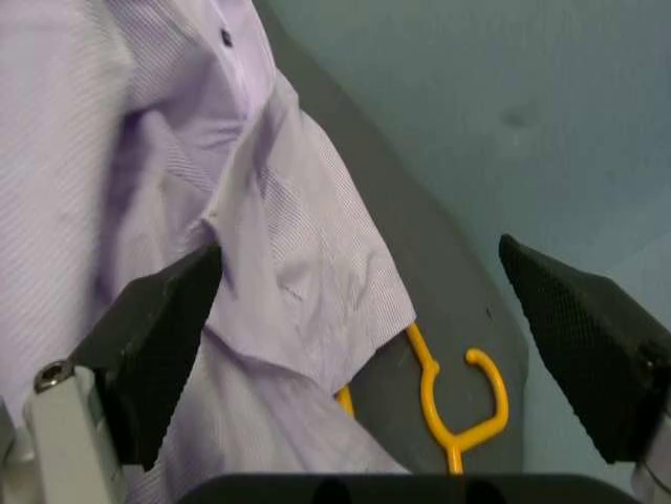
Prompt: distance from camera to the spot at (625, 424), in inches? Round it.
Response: 3 in.

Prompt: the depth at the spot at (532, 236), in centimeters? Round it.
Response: 44 cm.

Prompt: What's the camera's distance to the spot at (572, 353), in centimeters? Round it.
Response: 9 cm.

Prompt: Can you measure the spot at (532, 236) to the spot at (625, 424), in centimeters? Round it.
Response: 42 cm.

